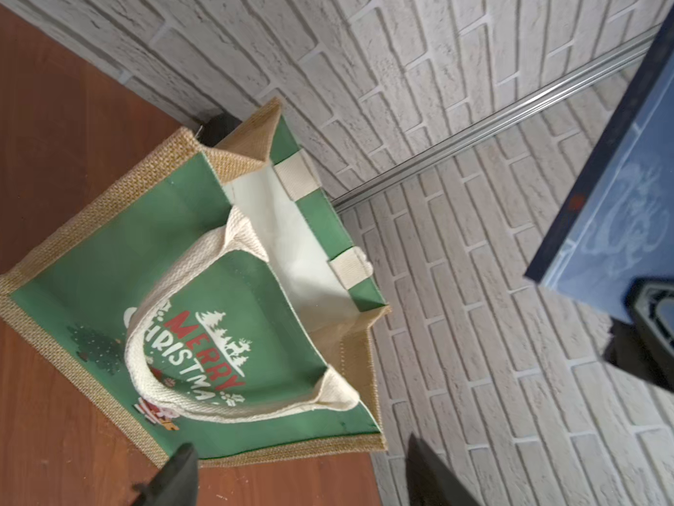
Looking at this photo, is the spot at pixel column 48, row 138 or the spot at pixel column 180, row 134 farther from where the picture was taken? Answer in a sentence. Of the spot at pixel column 48, row 138 and the spot at pixel column 180, row 134, the one farther from the camera is the spot at pixel column 48, row 138.
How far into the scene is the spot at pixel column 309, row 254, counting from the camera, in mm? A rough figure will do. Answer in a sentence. Seen from the camera, the spot at pixel column 309, row 254 lies at a depth of 355 millimeters.
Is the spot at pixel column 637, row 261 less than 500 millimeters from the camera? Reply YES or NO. YES
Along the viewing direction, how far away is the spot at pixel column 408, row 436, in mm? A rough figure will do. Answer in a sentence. The spot at pixel column 408, row 436 lies at roughly 731 millimeters from the camera.
